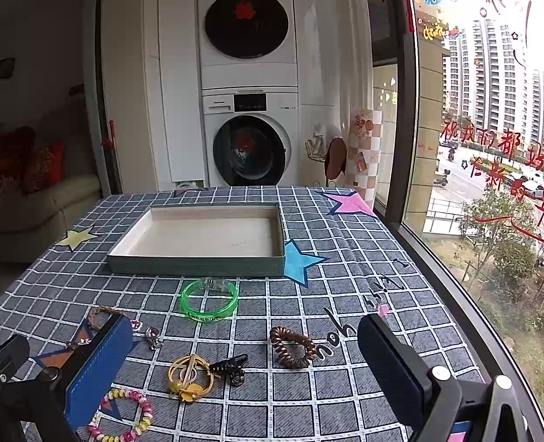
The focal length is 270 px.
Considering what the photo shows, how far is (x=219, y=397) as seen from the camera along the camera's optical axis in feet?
0.701

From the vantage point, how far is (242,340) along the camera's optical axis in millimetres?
284

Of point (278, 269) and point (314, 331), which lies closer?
point (314, 331)

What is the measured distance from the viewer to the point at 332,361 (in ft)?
0.839

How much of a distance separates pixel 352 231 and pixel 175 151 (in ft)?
4.765

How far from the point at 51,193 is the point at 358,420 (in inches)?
58.00

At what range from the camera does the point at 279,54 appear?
140.2 centimetres

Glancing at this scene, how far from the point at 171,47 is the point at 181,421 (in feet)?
5.893

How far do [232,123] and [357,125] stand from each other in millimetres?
747

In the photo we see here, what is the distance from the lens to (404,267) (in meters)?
0.412

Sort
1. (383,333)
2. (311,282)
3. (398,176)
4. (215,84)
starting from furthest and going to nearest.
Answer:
(215,84) > (398,176) > (311,282) > (383,333)

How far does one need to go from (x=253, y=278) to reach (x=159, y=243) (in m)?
0.208

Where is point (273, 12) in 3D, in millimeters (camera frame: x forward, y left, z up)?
(1257, -49, 1268)

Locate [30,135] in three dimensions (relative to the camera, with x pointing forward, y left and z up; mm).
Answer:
(1478, 2005, 791)

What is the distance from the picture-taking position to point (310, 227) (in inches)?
21.23

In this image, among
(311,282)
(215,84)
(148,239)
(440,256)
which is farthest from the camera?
(215,84)

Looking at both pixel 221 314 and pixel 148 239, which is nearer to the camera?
pixel 221 314

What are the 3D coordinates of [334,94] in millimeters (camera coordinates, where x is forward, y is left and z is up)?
(1568, -417, 824)

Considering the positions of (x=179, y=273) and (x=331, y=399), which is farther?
(x=179, y=273)

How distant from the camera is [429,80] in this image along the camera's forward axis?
3.376 feet

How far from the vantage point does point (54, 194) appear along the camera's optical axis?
100.6 cm

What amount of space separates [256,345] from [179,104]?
5.283 ft

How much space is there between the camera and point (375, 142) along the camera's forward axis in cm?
119.3
